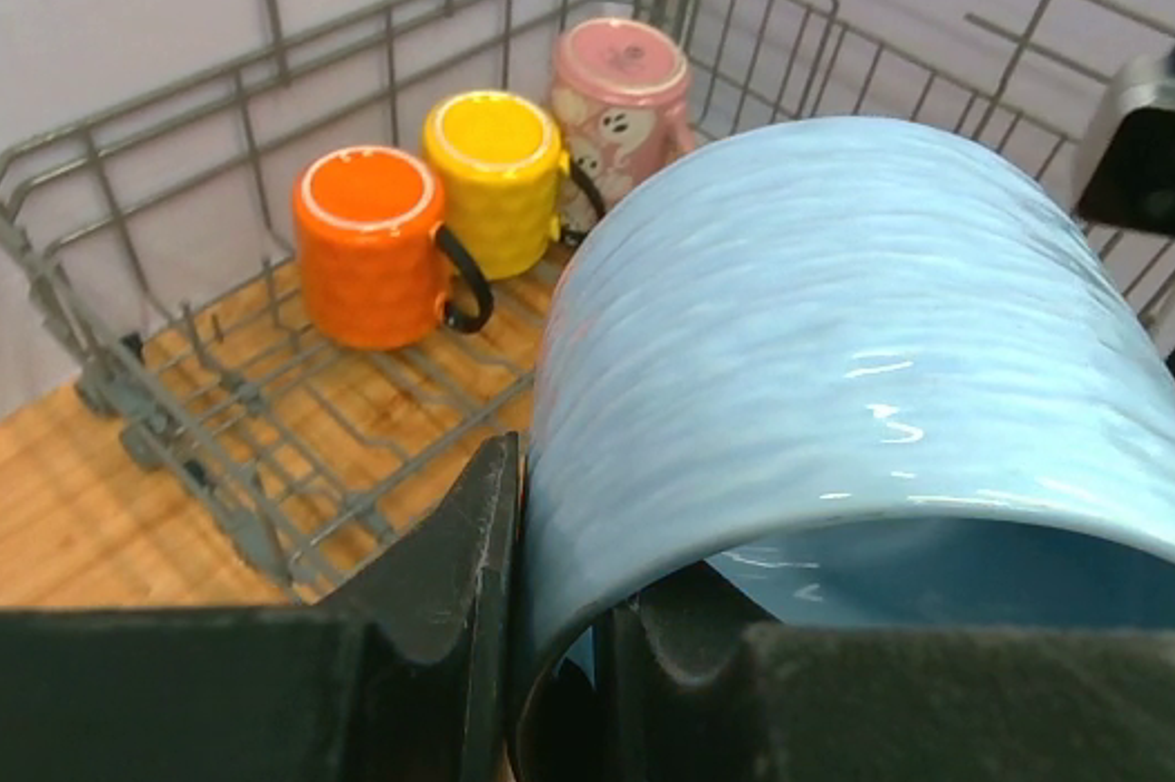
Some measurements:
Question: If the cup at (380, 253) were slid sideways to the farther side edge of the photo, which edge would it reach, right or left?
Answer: right

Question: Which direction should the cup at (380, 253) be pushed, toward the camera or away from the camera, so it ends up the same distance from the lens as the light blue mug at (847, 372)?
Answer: toward the camera

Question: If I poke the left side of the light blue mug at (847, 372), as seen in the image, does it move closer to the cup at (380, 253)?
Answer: no

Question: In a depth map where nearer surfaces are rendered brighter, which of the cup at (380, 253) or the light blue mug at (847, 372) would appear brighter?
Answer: the light blue mug

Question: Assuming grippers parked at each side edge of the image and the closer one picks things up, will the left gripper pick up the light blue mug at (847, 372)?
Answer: no

